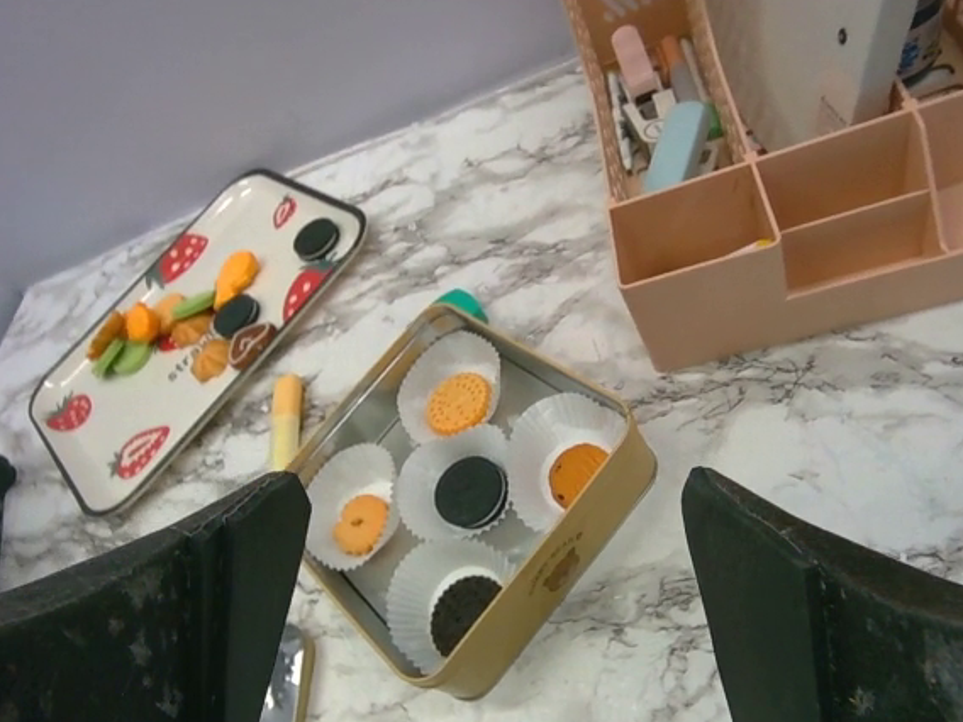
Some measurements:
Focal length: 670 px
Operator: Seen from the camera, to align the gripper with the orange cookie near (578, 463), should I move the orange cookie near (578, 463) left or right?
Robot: left
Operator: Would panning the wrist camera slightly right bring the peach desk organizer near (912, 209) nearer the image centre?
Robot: yes
